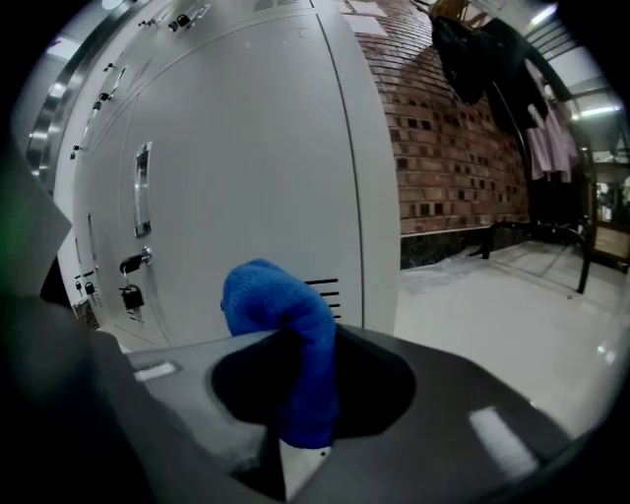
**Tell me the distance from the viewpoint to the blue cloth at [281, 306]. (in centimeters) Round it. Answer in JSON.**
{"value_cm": 9}

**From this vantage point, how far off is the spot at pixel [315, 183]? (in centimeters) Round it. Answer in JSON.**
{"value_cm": 10}

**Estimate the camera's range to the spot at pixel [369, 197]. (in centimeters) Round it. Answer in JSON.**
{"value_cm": 10}

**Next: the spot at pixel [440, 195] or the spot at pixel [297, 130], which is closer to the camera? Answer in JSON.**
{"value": "spot at pixel [297, 130]"}

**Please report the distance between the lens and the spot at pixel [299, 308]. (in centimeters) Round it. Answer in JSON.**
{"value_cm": 9}

